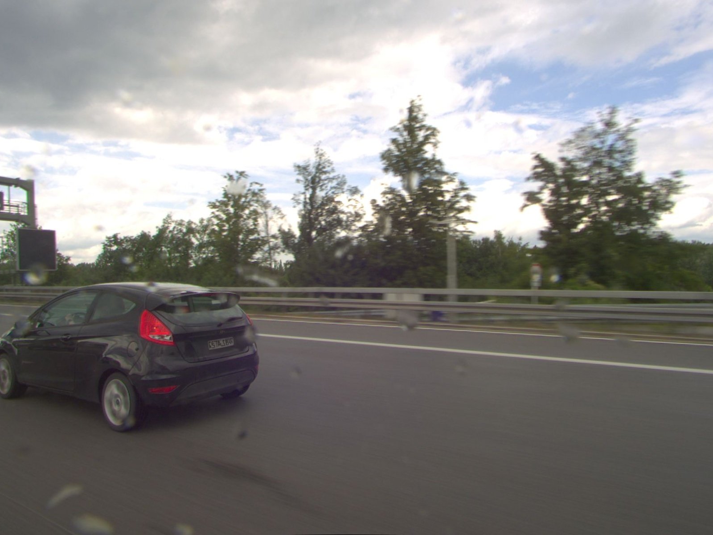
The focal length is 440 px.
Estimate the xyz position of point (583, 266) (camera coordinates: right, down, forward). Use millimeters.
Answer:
(12828, -26, 25160)

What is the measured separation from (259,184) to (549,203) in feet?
83.4

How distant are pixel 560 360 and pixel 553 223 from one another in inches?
795

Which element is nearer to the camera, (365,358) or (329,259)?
(365,358)

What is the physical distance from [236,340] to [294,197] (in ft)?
131

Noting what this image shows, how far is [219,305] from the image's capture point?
391 cm

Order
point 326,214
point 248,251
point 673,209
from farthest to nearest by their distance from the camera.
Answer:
point 326,214
point 248,251
point 673,209

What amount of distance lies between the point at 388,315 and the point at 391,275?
1347 centimetres

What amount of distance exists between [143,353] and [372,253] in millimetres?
25714

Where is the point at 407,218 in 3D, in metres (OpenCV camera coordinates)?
(3.44, -3.19, 29.70)

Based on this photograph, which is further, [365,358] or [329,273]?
[329,273]

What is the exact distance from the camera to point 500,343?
1032 cm

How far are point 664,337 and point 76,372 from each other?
12.8 m

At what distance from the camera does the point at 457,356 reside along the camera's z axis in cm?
860

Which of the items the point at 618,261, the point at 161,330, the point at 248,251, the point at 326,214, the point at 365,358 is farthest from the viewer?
the point at 326,214

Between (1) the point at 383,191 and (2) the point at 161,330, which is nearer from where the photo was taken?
(2) the point at 161,330

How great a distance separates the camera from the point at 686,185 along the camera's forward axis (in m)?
27.4

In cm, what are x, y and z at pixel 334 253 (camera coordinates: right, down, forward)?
(-151, -88, 3005)

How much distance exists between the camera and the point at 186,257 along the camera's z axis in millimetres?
46123

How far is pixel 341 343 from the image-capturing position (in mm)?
10265

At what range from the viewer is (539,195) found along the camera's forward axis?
28737 mm

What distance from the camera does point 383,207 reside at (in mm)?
31464

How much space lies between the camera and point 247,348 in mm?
3752
